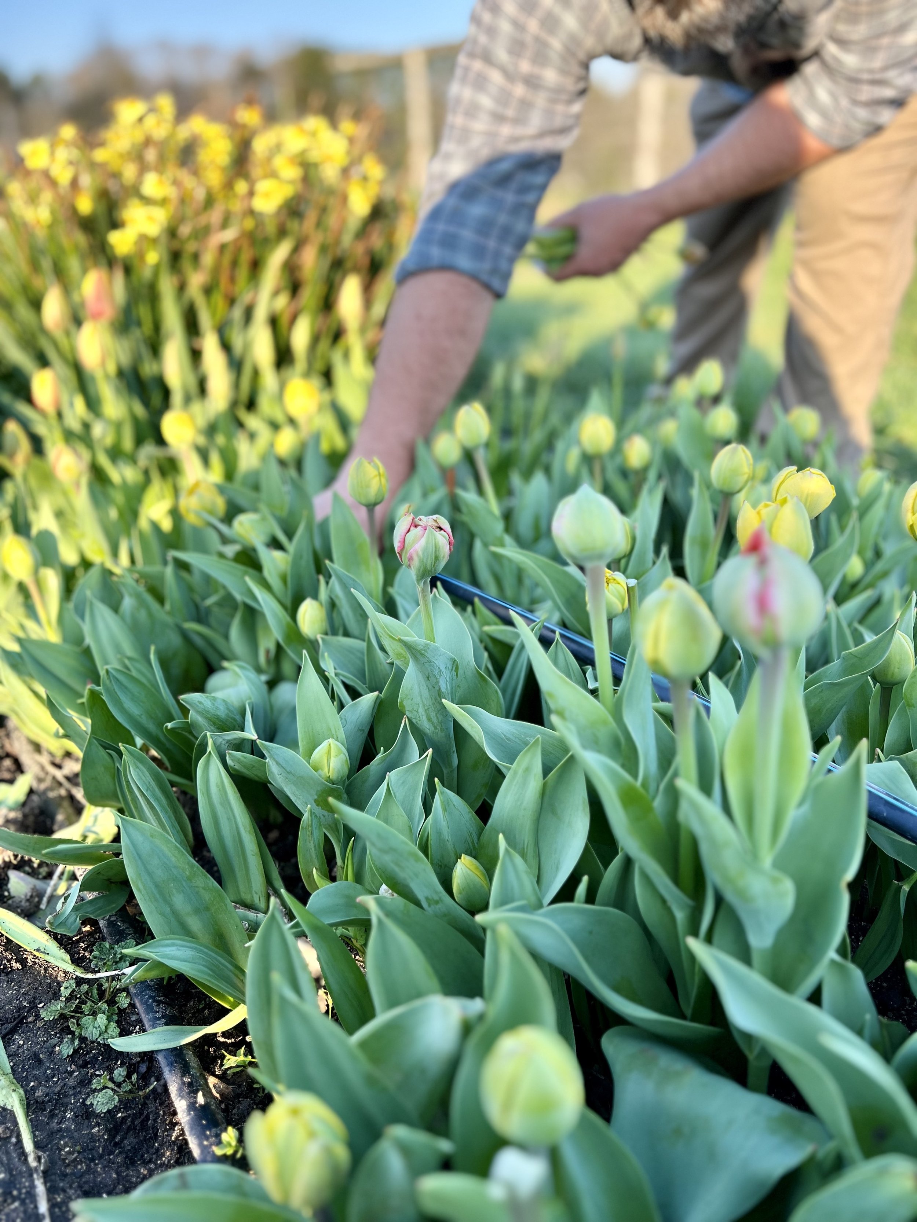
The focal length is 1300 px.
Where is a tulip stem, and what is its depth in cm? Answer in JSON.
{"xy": [686, 775], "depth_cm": 71.1}
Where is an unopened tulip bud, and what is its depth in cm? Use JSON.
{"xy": [768, 597], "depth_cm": 61.4}
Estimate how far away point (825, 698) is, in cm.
92.4
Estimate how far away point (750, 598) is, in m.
0.618
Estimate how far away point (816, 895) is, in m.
0.710
